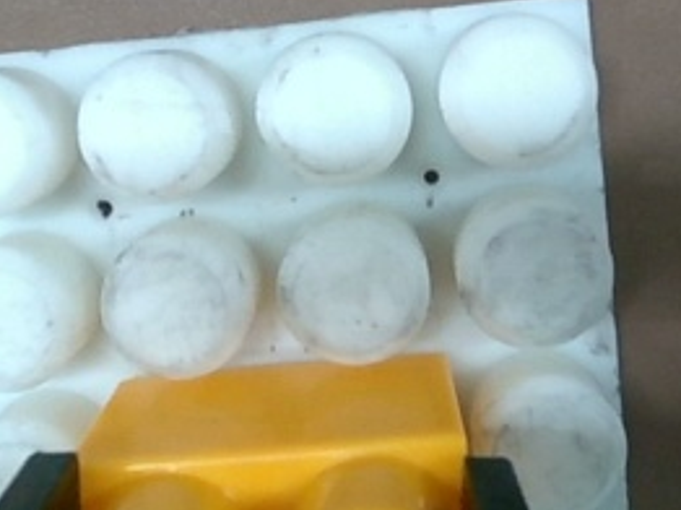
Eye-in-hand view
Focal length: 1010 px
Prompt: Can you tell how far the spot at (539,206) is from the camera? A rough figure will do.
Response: around 0.18 m

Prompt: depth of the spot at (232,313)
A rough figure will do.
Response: around 0.18 m

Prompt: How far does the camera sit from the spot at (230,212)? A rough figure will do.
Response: around 0.19 m

